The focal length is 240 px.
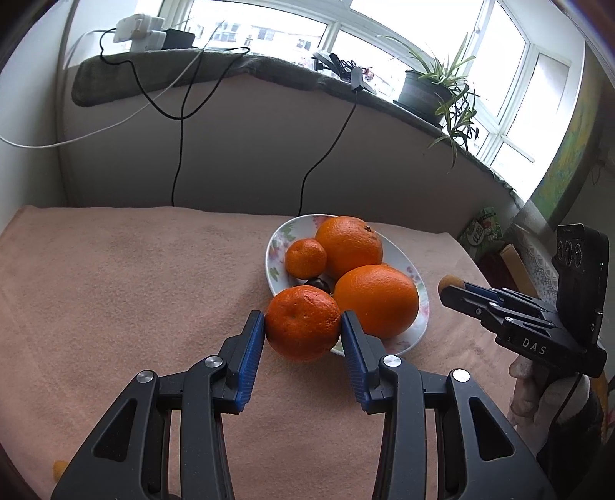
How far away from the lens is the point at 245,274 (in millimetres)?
225

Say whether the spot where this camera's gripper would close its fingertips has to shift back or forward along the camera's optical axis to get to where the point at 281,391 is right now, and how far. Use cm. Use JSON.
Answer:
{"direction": "forward", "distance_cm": 2.6}

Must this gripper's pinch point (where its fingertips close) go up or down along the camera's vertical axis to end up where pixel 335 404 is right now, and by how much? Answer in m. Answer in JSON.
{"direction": "down", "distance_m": 0.082}

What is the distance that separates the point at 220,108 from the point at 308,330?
0.347 m

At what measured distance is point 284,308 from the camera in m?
0.114

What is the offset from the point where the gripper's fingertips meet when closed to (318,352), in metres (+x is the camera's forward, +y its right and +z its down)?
(-0.020, 0.008, 0.013)

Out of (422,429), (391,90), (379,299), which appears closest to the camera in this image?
(422,429)

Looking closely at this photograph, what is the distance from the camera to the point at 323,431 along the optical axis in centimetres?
13.9

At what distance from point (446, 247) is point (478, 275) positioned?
0.093 metres

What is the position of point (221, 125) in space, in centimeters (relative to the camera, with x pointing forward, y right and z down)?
(31.6, -12.9, -20.6)

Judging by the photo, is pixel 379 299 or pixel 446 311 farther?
pixel 446 311

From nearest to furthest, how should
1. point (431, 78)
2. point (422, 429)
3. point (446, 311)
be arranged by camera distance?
point (422, 429), point (446, 311), point (431, 78)

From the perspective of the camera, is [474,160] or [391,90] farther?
[391,90]

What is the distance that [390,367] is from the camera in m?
0.075

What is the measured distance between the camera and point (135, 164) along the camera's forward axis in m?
0.307

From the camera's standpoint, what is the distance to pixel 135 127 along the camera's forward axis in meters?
0.265

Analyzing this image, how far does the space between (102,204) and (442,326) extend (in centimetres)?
60.8

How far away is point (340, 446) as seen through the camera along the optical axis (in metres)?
0.131

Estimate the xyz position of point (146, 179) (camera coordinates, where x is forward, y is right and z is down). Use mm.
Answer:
(333, -274, -134)

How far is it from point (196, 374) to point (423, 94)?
63.6 centimetres

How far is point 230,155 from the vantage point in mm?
358

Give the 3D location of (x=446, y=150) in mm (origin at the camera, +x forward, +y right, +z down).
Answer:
(471, 360, -263)

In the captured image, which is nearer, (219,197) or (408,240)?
(408,240)

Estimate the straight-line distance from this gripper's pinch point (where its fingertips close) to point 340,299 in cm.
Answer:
6.5

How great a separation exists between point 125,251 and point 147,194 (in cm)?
21.8

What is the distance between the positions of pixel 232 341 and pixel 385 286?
124 millimetres

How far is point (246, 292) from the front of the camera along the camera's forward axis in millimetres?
210
